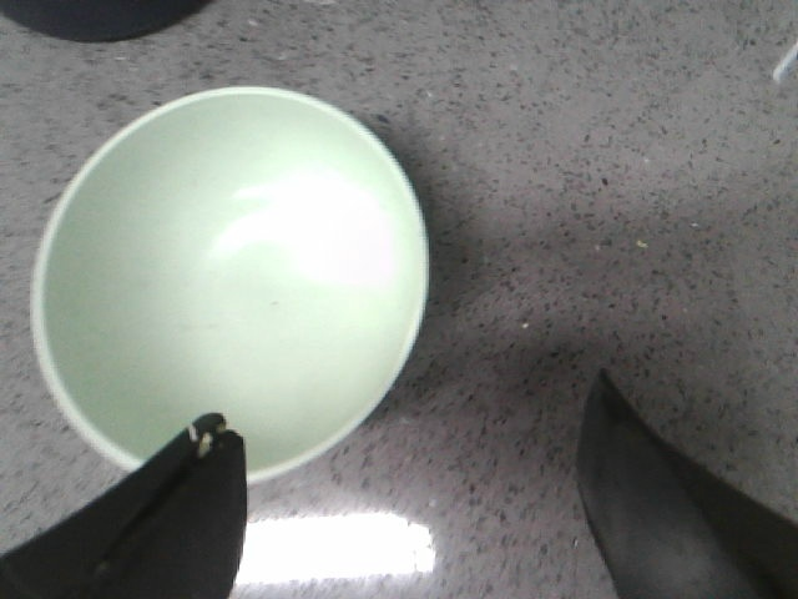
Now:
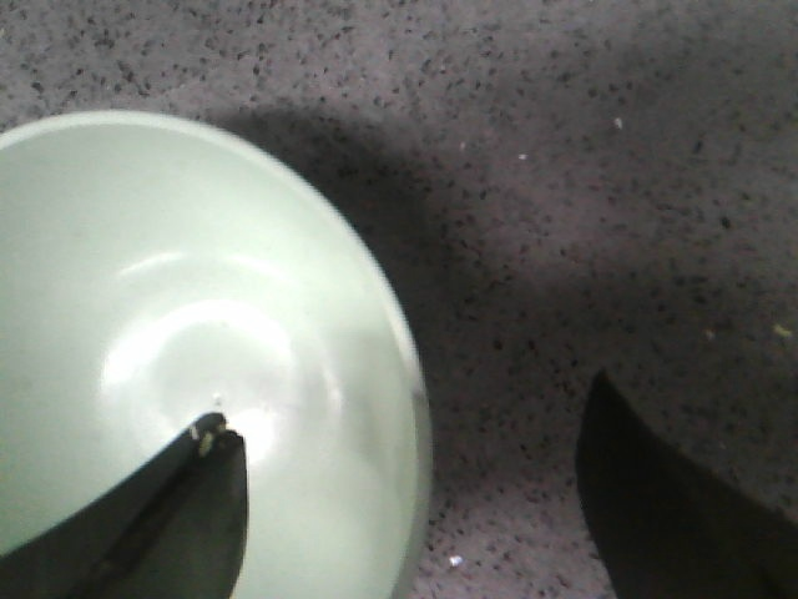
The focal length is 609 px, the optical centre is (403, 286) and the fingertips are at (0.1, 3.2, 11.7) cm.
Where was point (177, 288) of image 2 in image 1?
[257, 213]
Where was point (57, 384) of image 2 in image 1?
[162, 288]
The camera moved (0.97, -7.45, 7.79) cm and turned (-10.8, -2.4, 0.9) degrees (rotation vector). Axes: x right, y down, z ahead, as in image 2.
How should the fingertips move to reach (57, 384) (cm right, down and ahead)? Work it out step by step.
Match in image 1: (162, 288)
Lens distortion: small
Corrected for the turn = (162, 288) rotated by (10.8, 2.4, -0.9) degrees = (187, 176)
Parallax in y = 176 − 384 = -208 px
Pixels from centre = 176 − 286 = -110 px
Depth = (focal length × move down − pixels from centre × move ahead) ÷ parallax = (609 × (-7.45) − (-110) × 7.79) ÷ (-208) = (-4537.05 − (-856.9)) ÷ (-208) = -3680.15 ÷ (-208) = 17.7 cm
Right of the camera ≈ -9.9 cm
Down from the camera ≈ 2.8 cm
Offset = (right, down, depth) − fingertips = (-9.9, 2.8, 17.7) − (0.1, 3.2, 11.7) = (-10.0, -0.4, 6.0) cm
Between the fingers? no
